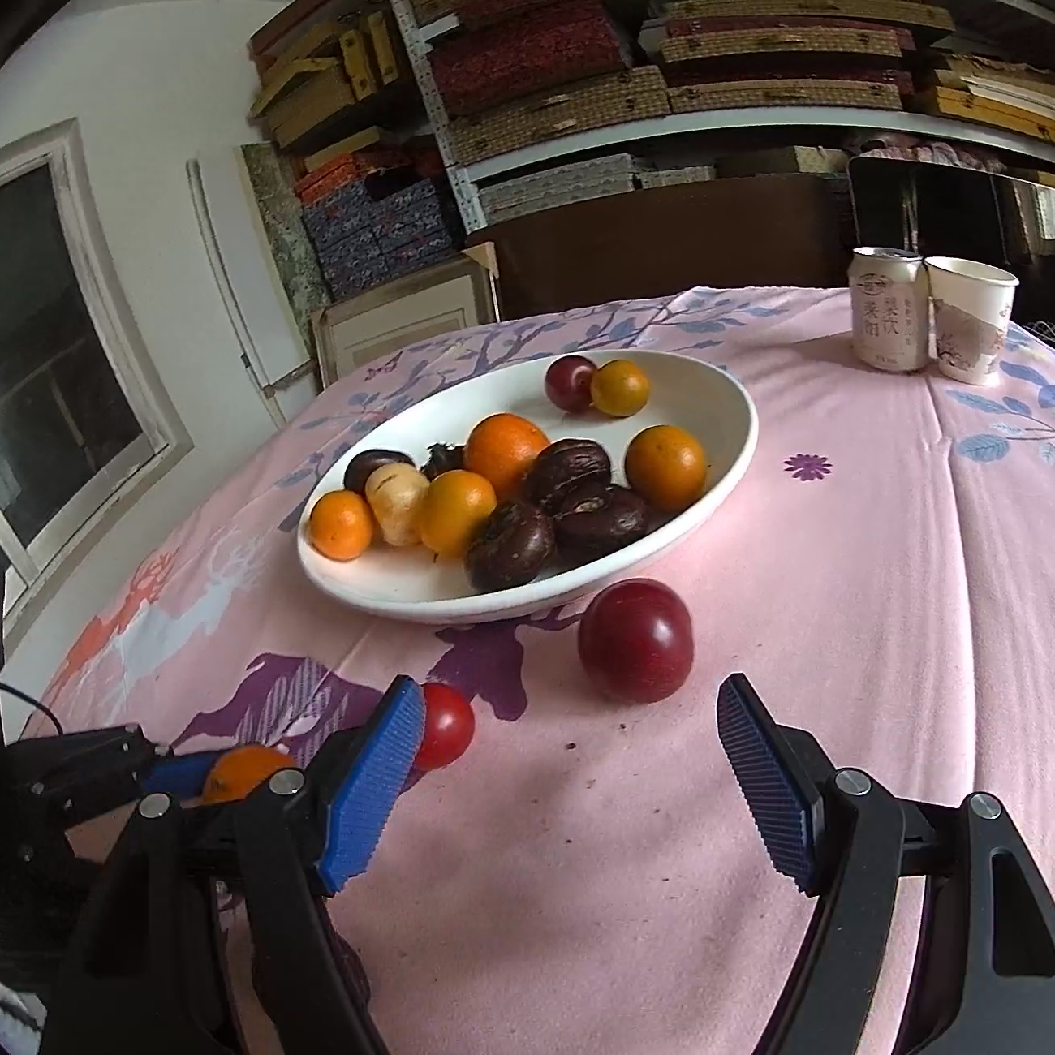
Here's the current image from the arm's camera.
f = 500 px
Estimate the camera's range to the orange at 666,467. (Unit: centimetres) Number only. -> 20.3
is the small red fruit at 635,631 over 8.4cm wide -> No.
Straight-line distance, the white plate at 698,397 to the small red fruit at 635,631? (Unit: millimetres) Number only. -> 180
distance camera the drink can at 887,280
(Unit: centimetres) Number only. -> 25.6
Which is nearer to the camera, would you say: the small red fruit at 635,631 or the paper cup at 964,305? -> small red fruit
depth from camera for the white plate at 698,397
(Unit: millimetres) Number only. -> 276
